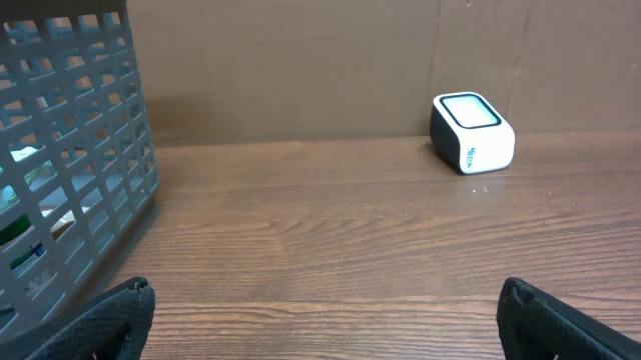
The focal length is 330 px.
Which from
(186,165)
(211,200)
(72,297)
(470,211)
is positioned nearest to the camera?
(72,297)

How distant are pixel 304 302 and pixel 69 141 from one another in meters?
0.24

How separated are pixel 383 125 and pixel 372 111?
0.116ft

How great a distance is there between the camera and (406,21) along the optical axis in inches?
20.69

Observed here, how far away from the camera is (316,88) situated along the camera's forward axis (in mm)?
589

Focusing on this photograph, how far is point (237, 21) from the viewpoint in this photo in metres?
0.54

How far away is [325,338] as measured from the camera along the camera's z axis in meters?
0.27

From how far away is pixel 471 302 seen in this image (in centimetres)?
28.8

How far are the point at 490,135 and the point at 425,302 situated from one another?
28.2 centimetres

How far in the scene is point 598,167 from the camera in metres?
0.48

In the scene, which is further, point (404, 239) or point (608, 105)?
point (608, 105)

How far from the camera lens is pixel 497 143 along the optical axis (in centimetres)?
46.1

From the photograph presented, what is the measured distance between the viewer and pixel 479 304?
0.29 meters

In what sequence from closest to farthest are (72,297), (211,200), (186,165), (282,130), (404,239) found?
(72,297) → (404,239) → (211,200) → (186,165) → (282,130)

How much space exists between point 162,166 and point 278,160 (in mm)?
203

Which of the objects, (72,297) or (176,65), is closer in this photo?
(72,297)

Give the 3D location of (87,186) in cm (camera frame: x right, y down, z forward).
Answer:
(-20.1, 0.5, 27.7)

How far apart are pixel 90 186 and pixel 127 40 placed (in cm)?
16.1

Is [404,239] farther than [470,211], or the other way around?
[470,211]

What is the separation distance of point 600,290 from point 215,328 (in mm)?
345

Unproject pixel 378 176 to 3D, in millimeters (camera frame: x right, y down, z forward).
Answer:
(85, -7, 493)

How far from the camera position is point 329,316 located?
285 millimetres

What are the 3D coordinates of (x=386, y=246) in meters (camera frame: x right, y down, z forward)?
(0.071, 0.072, 0.357)
